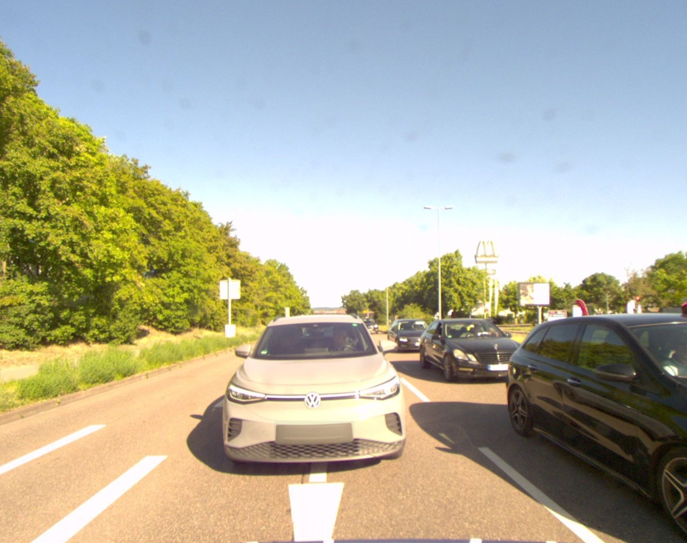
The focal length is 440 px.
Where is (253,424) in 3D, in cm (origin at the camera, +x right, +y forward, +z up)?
(-83, 382, -140)

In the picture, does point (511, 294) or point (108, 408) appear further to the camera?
point (511, 294)

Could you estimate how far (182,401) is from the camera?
916cm

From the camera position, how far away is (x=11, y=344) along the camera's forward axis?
44.7 feet

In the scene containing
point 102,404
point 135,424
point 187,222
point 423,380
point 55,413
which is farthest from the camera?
point 187,222

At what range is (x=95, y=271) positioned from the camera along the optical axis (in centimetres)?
1842

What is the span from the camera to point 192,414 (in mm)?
7800

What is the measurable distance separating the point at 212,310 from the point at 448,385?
29.5m

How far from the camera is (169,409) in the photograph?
824cm

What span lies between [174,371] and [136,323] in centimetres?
841

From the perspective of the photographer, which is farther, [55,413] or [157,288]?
[157,288]

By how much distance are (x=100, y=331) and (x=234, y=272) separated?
26508 millimetres

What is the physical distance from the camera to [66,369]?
10.9 meters

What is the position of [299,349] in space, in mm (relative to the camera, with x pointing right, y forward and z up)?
(-550, 5259, -961)

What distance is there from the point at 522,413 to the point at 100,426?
6645mm

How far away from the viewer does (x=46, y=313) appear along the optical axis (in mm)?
14283

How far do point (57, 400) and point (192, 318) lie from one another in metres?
24.1

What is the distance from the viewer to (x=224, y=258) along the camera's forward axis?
135 feet

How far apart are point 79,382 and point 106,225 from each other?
30.6ft

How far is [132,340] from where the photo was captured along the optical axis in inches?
831

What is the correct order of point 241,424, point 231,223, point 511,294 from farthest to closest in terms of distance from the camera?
point 511,294, point 231,223, point 241,424

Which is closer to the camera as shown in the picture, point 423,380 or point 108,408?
point 108,408

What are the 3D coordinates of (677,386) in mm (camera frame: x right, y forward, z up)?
(3230, 4236, -1123)
